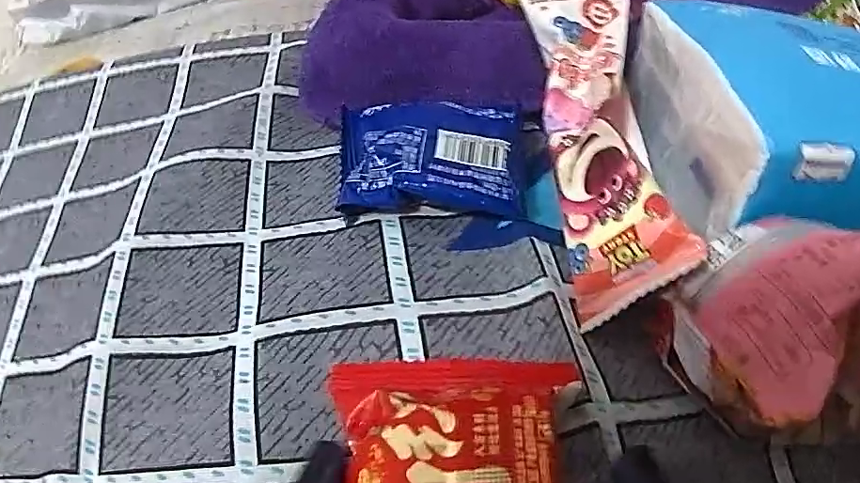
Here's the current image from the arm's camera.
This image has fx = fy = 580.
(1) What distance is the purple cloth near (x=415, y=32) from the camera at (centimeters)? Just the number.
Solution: 17.9
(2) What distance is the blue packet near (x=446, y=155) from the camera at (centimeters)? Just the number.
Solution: 16.9
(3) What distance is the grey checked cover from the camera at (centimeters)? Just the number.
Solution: 14.5
